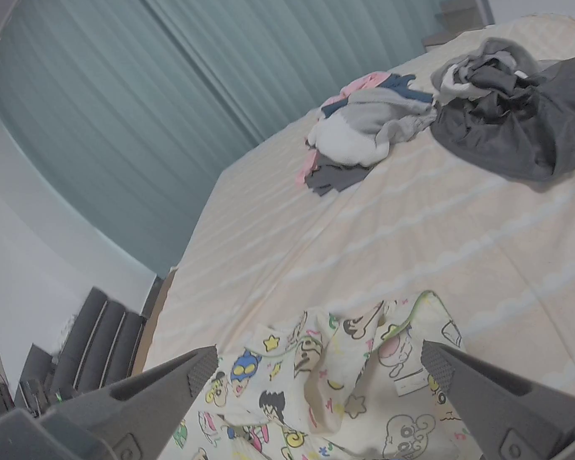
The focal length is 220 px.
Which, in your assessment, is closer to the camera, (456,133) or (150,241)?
(456,133)

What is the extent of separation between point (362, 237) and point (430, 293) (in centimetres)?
12.7

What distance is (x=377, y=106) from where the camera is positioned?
0.38 meters

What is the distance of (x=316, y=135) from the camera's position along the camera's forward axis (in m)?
0.44

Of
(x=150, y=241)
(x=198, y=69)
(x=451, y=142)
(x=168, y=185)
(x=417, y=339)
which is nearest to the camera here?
(x=417, y=339)

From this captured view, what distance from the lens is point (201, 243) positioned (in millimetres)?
699

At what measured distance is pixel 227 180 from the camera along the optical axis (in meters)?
1.07

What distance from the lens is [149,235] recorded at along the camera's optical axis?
5.917ft

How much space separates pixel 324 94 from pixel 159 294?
219.6 cm

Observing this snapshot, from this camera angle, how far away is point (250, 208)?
0.63m

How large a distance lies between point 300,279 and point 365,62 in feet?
4.86

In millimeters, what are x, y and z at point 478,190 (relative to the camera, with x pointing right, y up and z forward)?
(248, 55, 218)

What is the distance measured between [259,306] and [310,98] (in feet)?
4.46

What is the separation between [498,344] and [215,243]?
25.16 inches

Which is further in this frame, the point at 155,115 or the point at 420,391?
the point at 155,115

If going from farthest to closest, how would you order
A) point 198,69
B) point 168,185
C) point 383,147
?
1. point 168,185
2. point 198,69
3. point 383,147

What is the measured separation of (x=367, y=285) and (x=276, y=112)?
4.480 ft

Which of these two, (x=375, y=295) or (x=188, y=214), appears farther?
(x=188, y=214)

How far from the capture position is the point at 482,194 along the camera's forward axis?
0.696ft

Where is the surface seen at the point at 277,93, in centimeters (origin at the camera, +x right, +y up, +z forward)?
(-7.9, 85.4, 124.4)

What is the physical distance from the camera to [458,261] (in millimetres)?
187

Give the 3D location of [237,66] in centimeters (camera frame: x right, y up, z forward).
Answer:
(-32.1, 97.5, 112.9)

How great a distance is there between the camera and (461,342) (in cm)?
13.7
